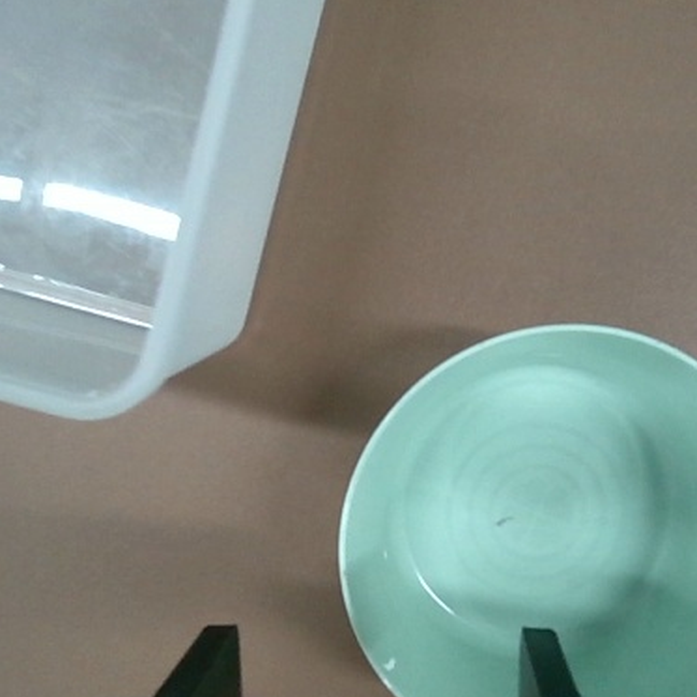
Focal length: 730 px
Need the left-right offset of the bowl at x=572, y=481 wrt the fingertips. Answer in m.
For the bowl at x=572, y=481: 0.058 m right.
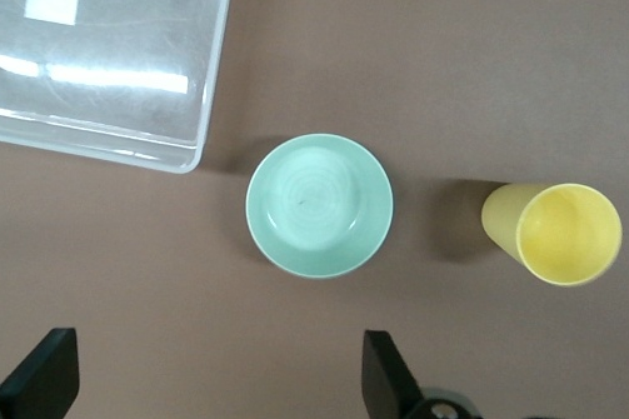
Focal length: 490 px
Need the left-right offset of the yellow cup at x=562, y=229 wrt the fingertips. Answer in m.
For the yellow cup at x=562, y=229: 0.271 m right.
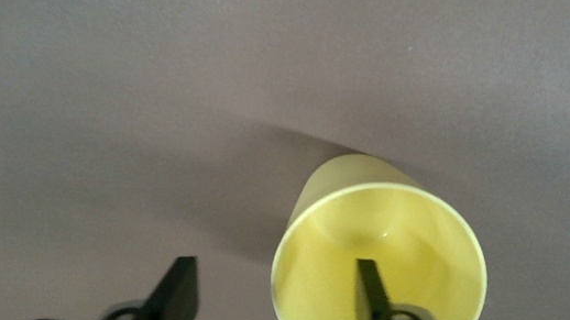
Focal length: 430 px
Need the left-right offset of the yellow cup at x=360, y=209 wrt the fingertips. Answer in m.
For the yellow cup at x=360, y=209: 0.041 m right.
